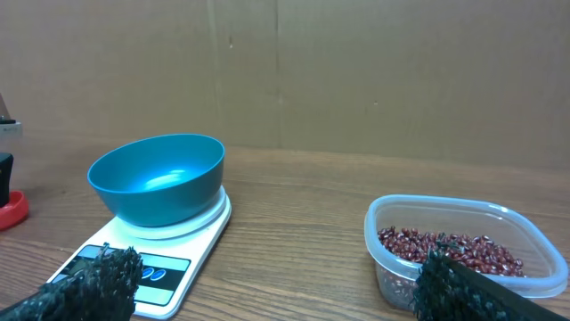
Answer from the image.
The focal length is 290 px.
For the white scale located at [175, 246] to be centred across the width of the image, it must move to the right.
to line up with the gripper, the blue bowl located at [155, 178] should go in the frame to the right.
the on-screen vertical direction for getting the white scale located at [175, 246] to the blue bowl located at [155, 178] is up
